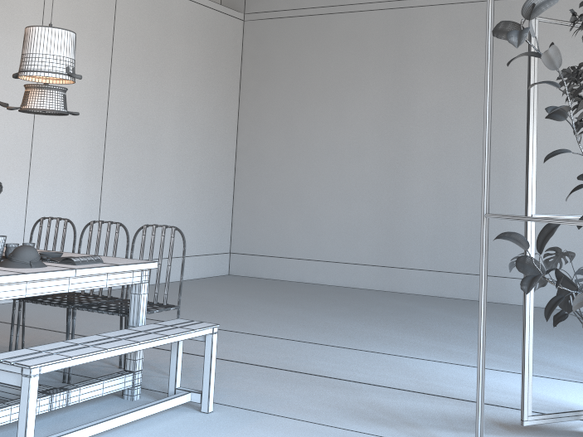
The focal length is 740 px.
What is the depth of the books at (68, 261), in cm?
413.6
